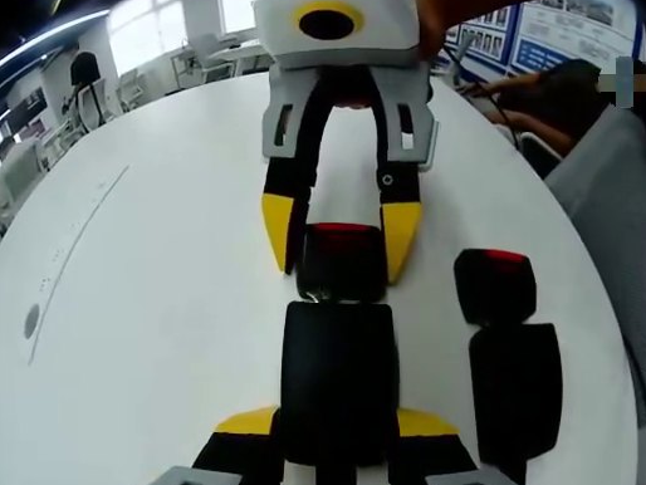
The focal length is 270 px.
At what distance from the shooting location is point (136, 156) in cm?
33.0

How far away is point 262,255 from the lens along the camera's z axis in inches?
7.08

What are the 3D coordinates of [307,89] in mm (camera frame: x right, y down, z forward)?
(-9, -89, 136)

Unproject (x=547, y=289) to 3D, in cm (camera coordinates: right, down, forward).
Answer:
(17.3, 2.9, 15.0)

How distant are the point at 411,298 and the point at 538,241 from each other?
0.146 m

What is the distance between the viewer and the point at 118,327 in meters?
0.146

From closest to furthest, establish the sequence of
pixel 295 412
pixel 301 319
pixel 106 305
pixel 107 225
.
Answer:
1. pixel 295 412
2. pixel 301 319
3. pixel 106 305
4. pixel 107 225

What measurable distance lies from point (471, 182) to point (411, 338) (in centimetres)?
17.9

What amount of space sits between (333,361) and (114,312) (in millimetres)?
175

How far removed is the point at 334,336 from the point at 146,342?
130 mm

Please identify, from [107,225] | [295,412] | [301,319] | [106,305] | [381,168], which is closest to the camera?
[295,412]

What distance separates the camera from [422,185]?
0.226 meters

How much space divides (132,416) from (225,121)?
0.382m

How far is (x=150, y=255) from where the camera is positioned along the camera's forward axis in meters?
0.188

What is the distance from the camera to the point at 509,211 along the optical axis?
0.206m

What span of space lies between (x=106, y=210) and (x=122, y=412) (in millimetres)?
244

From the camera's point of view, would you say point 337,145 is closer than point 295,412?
No

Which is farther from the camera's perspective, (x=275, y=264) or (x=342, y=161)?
(x=342, y=161)

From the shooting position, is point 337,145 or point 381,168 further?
point 337,145

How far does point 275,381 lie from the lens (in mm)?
124

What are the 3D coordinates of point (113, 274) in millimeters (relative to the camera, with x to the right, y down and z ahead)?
(-183, 20, 179)

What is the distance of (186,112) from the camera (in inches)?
16.93

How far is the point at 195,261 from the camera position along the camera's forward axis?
18.0 cm
